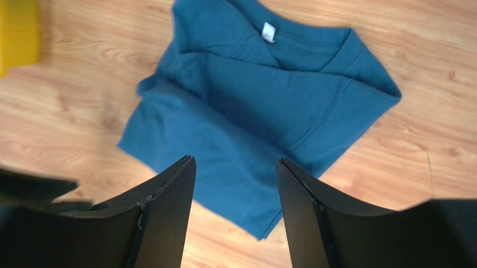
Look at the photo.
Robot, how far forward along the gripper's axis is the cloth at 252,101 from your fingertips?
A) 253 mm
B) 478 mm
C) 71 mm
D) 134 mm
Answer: D) 134 mm
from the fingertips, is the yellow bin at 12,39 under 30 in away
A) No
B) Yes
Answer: B) Yes
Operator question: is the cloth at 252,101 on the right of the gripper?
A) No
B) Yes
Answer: B) Yes
